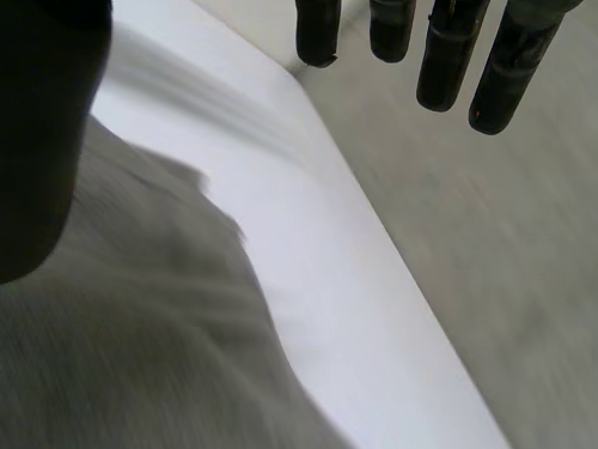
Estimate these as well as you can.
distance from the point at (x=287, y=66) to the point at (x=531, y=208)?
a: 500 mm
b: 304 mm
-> a
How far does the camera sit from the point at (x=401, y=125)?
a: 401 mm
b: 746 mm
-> b
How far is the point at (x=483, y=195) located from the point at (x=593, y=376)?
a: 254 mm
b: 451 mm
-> a
